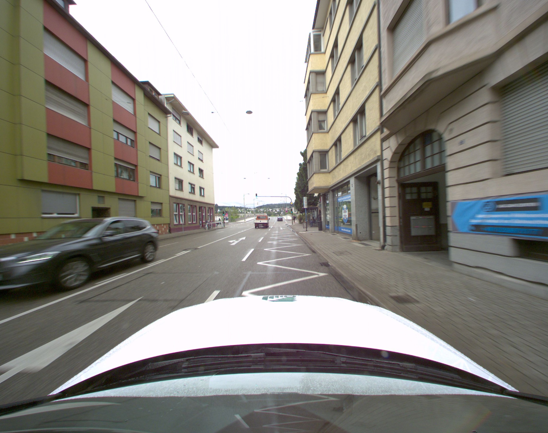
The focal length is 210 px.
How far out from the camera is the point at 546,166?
3304 mm

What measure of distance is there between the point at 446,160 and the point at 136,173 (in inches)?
847

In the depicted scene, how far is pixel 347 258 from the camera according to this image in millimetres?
7177

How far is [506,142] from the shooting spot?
3.89 m

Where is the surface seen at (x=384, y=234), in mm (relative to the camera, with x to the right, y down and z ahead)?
(4355, 706, 8176)

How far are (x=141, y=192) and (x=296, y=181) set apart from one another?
2200cm

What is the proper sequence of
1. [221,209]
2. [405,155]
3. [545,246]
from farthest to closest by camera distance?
[221,209], [405,155], [545,246]

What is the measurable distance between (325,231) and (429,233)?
10.9 meters

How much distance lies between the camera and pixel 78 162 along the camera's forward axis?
13542 millimetres

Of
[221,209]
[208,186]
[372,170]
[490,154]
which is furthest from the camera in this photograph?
[221,209]

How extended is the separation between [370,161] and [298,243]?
5.80m

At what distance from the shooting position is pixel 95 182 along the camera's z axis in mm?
14394

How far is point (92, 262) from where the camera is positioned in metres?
5.29

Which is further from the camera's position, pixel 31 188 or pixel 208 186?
pixel 208 186

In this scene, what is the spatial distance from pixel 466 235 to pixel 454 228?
342 mm

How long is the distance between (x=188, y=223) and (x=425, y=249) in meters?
27.8

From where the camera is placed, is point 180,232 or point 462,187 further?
point 180,232

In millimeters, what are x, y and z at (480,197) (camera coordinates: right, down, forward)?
(4186, -371, 4179)

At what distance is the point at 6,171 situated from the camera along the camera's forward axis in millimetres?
9947

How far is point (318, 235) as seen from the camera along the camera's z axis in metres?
15.2

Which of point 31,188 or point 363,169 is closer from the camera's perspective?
point 363,169

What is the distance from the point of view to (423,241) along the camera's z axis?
7.55m

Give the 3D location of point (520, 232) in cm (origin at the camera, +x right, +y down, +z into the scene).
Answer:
(415, 27, 346)
